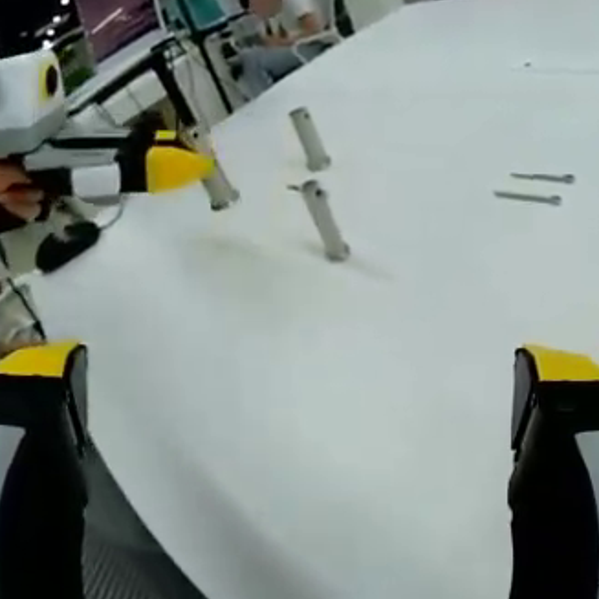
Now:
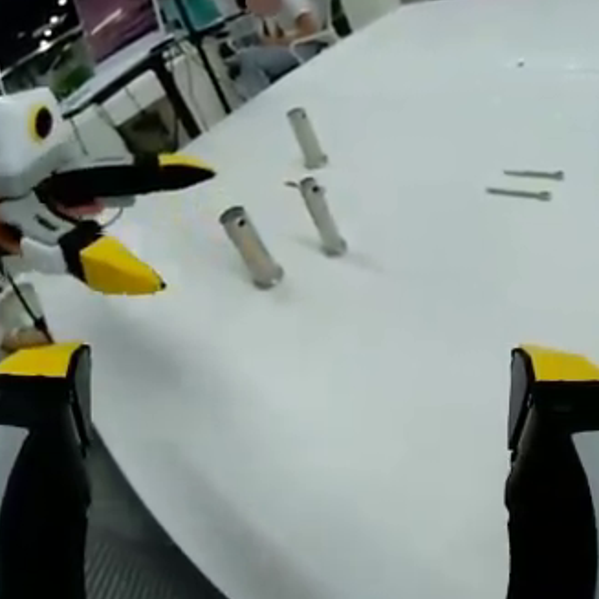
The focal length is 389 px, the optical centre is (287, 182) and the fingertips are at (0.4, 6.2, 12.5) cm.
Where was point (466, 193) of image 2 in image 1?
[471, 196]
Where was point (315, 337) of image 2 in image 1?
[318, 344]
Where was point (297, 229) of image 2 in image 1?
[299, 234]
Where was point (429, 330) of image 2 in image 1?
[435, 338]
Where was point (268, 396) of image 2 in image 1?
[269, 404]
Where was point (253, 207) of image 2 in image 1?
[254, 211]
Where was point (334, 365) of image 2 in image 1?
[337, 373]
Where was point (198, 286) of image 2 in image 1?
[199, 288]
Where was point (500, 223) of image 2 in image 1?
[507, 227]
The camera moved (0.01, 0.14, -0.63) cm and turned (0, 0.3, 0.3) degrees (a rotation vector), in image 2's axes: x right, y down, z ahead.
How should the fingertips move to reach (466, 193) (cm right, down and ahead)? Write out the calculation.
Same point in image 1: (471, 196)
Lens distortion: too large to triangulate
Depth ≈ 28.2 cm
Right of the camera ≈ 14.0 cm
Down from the camera ≈ 0.9 cm
From the fingertips = (right, down, depth) - fingertips = (14.0, 0.9, 28.2) - (0.4, 6.2, 12.5) = (13.6, -5.3, 15.7) cm
Between the fingers? no
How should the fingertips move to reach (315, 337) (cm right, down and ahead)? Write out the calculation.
Same point in image 1: (318, 344)
Lens distortion: small
With the camera's turn undone = (318, 344) rotated by (0, -0.3, -0.3) degrees = (317, 344)
Parallax in y = 344 - 337 = 7 px, too small to triangulate
Depth ≈ 22.6 cm
Right of the camera ≈ 1.7 cm
Down from the camera ≈ 9.6 cm
From the fingertips = (right, down, depth) - fingertips = (1.7, 9.6, 22.6) - (0.4, 6.2, 12.5) = (1.3, 3.4, 10.1) cm
Between the fingers? no
